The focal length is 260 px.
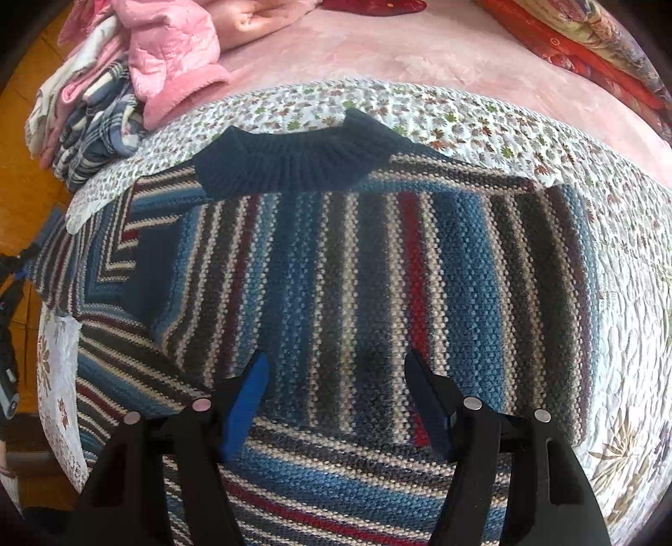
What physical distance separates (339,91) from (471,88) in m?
0.153

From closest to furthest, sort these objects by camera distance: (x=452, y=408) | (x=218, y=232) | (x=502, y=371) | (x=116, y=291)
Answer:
(x=452, y=408), (x=502, y=371), (x=218, y=232), (x=116, y=291)

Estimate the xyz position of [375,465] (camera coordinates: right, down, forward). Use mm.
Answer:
(24, 109, 127)

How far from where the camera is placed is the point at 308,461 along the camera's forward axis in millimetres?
133

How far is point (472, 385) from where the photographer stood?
0.120 metres

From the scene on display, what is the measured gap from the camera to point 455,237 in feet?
0.456

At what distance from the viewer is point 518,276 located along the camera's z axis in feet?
0.408

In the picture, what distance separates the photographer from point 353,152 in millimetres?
176

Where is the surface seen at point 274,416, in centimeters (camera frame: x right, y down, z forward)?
(-3.6, 7.6, 13.4)

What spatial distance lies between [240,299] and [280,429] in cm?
8.8

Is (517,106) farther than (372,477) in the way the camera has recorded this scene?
Yes

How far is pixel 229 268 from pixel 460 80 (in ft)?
1.051

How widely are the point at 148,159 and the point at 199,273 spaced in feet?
0.849

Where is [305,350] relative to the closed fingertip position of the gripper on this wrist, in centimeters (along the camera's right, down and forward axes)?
(-1.8, 0.0, 1.4)

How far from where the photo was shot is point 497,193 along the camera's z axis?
5.79 inches

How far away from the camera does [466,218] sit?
0.140 metres

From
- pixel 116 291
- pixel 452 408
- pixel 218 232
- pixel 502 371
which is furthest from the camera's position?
pixel 116 291

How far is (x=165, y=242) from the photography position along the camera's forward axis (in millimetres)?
192

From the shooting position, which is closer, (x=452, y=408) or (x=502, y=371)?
(x=452, y=408)

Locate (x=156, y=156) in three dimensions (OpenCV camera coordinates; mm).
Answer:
(-251, -181, 259)

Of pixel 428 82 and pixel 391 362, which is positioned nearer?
pixel 391 362

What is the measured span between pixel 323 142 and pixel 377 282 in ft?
0.416

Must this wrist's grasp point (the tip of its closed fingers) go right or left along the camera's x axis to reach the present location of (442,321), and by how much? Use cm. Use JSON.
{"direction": "right", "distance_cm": 5.7}

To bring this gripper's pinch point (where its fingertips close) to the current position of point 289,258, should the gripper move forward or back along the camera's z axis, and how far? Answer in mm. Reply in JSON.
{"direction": "forward", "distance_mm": 29}

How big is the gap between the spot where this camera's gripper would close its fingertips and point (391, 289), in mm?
47

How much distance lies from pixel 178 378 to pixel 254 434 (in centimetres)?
7.7

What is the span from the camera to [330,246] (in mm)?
154
